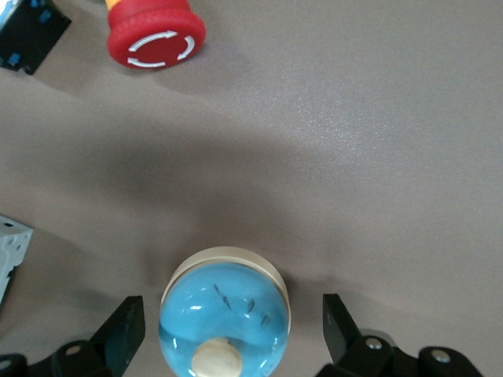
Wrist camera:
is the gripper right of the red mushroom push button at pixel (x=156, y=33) Yep.
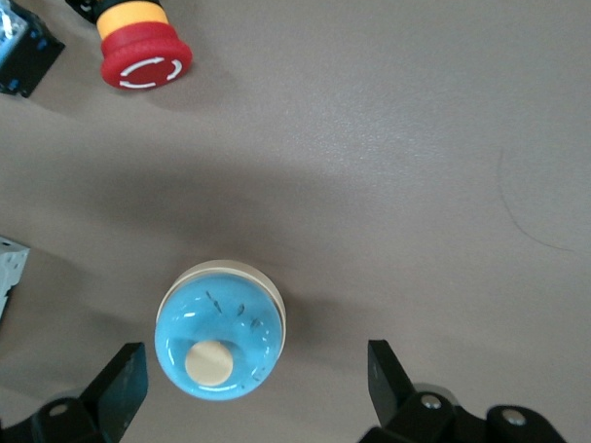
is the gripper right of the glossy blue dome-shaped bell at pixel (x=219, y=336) Yep.
